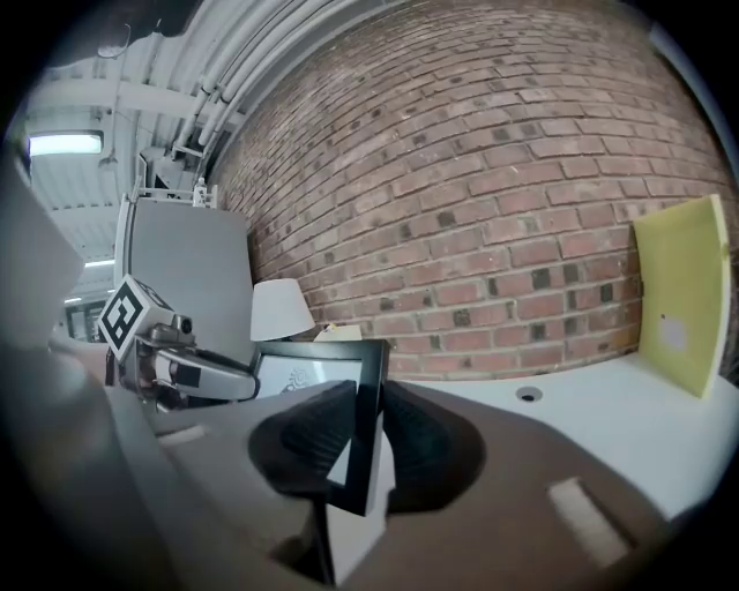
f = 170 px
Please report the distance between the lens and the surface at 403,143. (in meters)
0.381 meters
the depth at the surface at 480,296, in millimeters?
356 millimeters
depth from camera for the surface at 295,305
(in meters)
0.499 meters
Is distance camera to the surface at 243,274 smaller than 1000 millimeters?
yes
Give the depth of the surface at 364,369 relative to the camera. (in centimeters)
11.3 centimeters
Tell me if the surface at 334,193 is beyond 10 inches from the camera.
yes
